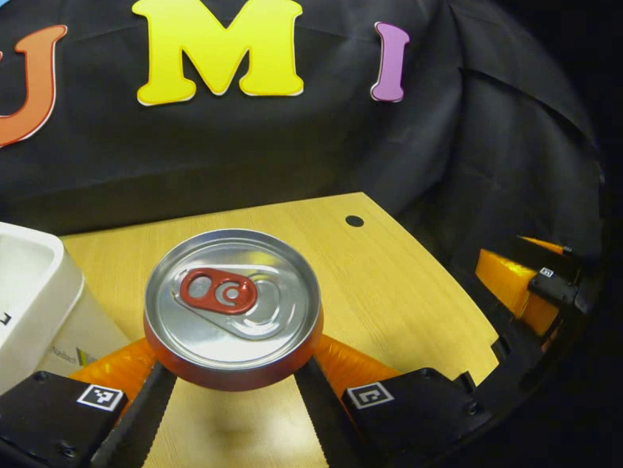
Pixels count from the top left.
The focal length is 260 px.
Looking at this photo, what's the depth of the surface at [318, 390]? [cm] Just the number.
8.6

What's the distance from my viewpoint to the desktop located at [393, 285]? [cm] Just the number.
51.9

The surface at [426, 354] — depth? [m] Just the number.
0.395

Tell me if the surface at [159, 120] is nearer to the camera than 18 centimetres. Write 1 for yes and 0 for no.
0

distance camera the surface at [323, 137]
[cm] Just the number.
58.6

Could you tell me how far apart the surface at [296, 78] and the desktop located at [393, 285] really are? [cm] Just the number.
53.2

